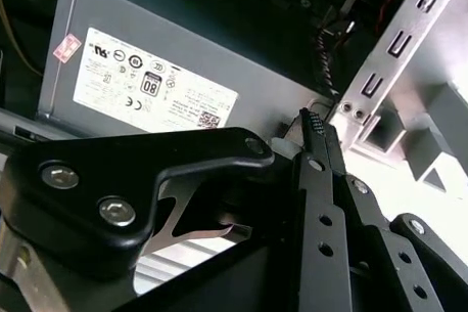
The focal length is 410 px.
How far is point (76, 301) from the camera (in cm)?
6.8
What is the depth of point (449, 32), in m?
0.34
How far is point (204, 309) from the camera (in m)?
0.07
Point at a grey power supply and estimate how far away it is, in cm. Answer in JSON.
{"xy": [158, 49], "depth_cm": 19.6}
